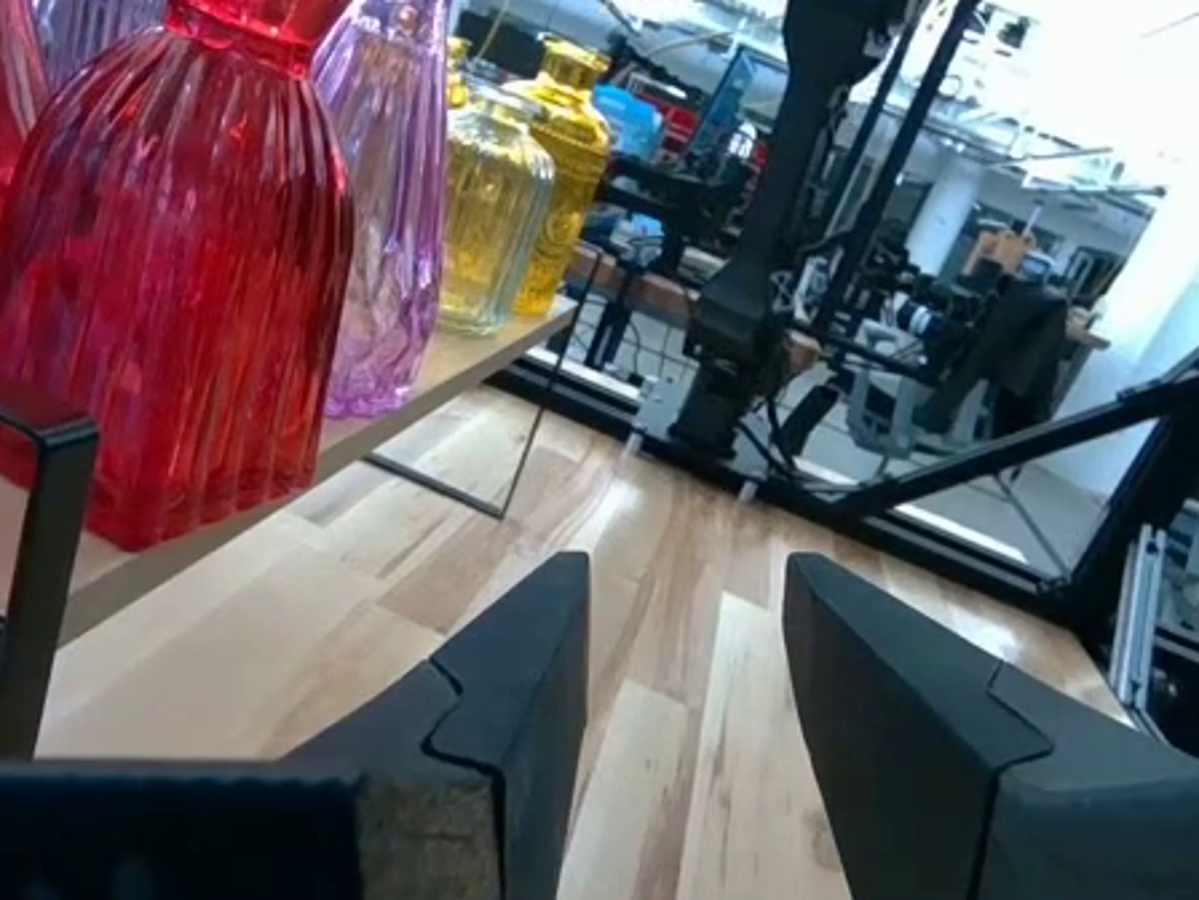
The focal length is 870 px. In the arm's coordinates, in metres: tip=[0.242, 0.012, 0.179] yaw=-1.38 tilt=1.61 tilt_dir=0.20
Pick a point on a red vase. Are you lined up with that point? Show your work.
Red vase: pixel (161, 298)
Spot straight below the gripper: below the image
Gap right in the image ≈ -0.096 m
Gap up in the image ≈ 0.054 m
Image right, in the arm's axes = (cos(yaw), sin(yaw)) = (cos(-1.38), sin(-1.38)) = (0.190, -0.982)
Image up, in the arm's axes = (-sin(yaw), cos(yaw)) = (0.982, 0.190)
Move = gap right × image right + gap up × image up = -0.096 × (0.190, -0.982) + 0.054 × (0.982, 0.190) = (0.035, 0.105) m
New position = tip + move = (0.242, 0.012) + (0.035, 0.105) = (0.277, 0.117) m
Distance to move = √(0.035² + 0.105²) = 0.111 m
Lined up (within 0.02 m)? 0.111 ≥ 0.02, so no
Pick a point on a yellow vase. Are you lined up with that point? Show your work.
Yellow vase: pixel (571, 129)
Spot straight below the gripper: below the image
Gap right in the image ≈ -0.054 m
Gap up in the image ≈ 0.314 m
Image right, in the arm's axes = (cos(yaw), sin(yaw)) = (cos(-1.38), sin(-1.38)) = (0.190, -0.982)
Image up, in the arm's axes = (-sin(yaw), cos(yaw)) = (0.982, 0.190)
Move = gap right × image right + gap up × image up = -0.054 × (0.190, -0.982) + 0.314 × (0.982, 0.190) = (0.298, 0.113) m
New position = tip + move = (0.242, 0.012) + (0.298, 0.113) = (0.540, 0.125) m
Distance to move = √(0.298² + 0.113²) = 0.319 m
Lined up (within 0.02 m)? 0.319 ≥ 0.02, so no
